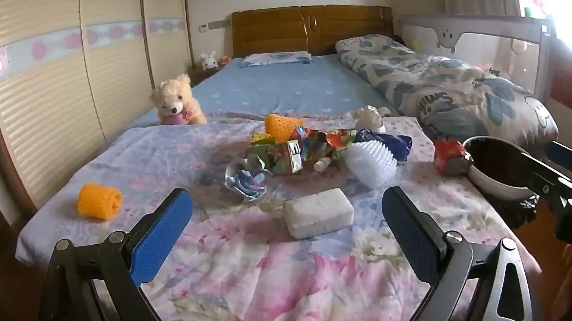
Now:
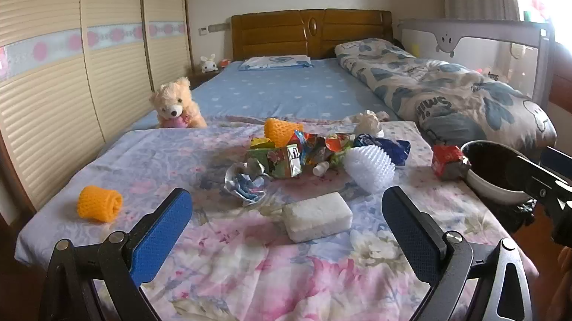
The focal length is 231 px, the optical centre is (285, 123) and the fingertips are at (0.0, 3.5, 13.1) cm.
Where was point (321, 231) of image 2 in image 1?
[322, 228]
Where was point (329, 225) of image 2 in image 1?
[330, 222]
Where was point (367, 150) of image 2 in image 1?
[369, 146]
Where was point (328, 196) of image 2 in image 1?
[330, 192]
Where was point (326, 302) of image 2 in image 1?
[327, 299]
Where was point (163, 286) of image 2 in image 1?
[162, 284]
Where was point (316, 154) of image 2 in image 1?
[317, 150]
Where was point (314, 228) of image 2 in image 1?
[315, 224]
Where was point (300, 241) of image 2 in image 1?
[301, 238]
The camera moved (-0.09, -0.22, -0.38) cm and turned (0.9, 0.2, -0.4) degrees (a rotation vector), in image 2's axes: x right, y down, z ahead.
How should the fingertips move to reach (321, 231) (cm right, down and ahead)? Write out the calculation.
Match in image 1: (322, 228)
Lens distortion: small
With the camera's turn undone = (322, 228) rotated by (-0.9, -0.2, 0.4) degrees = (321, 233)
Parallax in y = 233 - 231 = 2 px, too small to triangulate
Depth: about 25.2 cm
Right of the camera: about 4.3 cm
Down from the camera: about 13.1 cm
From the fingertips = (right, down, depth) - fingertips = (4.3, 13.1, 25.2) - (0.0, 3.5, 13.1) = (4.3, 9.6, 12.1) cm
Between the fingers? no
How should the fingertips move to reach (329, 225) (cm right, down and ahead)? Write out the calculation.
Match in image 1: (330, 222)
Lens distortion: small
With the camera's turn undone = (330, 222) rotated by (-0.9, -0.2, 0.4) degrees = (329, 227)
Parallax in y = 227 - 225 = 2 px, too small to triangulate
Depth: about 25.2 cm
Right of the camera: about 5.2 cm
Down from the camera: about 12.3 cm
From the fingertips = (right, down, depth) - fingertips = (5.2, 12.3, 25.2) - (0.0, 3.5, 13.1) = (5.2, 8.8, 12.1) cm
Between the fingers? no
